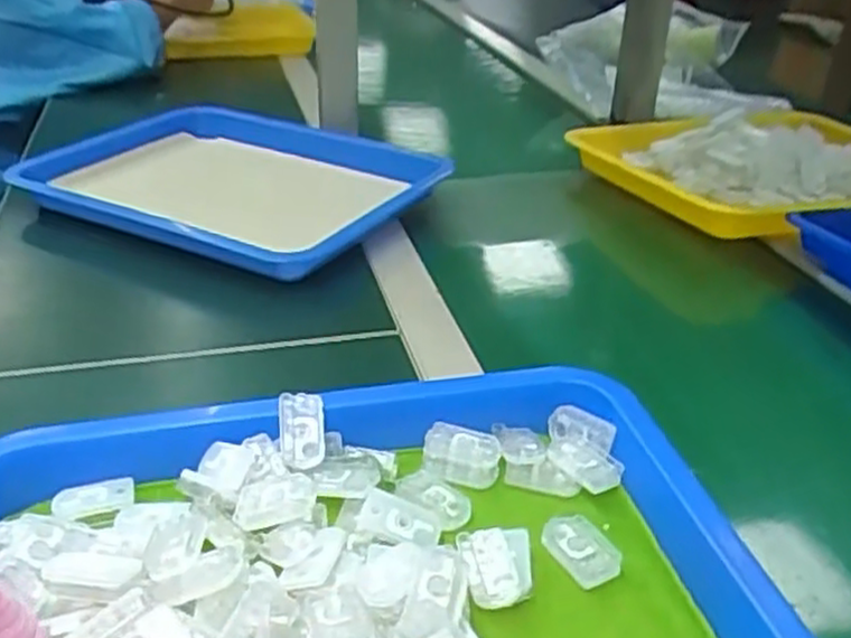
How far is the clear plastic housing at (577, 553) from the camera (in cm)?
36.9
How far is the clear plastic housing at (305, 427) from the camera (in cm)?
40.5
